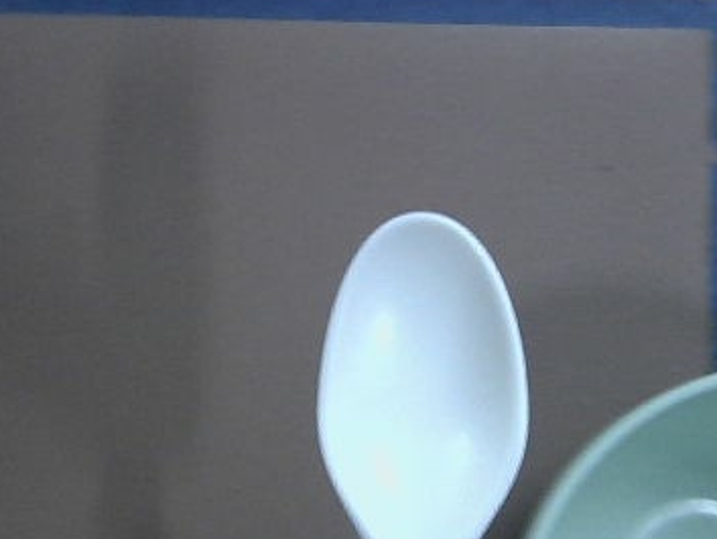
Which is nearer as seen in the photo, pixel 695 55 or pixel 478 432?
pixel 478 432

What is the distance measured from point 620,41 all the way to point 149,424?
0.187 meters

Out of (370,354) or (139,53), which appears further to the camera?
(139,53)

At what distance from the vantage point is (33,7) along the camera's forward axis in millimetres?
287

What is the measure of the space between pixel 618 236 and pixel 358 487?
161 millimetres

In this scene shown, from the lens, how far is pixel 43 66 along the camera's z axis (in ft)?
0.938

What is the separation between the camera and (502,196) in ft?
0.961

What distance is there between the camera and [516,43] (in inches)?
11.69

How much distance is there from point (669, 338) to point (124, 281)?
168 millimetres

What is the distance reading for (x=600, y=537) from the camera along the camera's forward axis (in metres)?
0.279

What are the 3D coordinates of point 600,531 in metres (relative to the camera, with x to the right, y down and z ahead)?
(0.072, 0.078, 0.279)

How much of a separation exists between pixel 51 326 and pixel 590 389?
0.164 m

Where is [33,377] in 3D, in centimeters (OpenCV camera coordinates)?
(-9.7, 3.2, 27.9)

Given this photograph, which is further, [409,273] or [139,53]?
[139,53]

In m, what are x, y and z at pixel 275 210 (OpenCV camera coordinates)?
(-0.025, -0.018, 0.287)

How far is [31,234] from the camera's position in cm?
28.2

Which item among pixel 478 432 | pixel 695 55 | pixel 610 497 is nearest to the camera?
pixel 478 432

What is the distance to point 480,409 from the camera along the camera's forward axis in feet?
0.562

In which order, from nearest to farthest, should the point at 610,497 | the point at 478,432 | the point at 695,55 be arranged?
the point at 478,432 → the point at 610,497 → the point at 695,55

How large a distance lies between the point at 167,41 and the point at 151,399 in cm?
10.8

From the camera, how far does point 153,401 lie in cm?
28.1

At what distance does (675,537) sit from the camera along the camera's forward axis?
287mm

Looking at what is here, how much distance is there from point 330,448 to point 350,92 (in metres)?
0.151
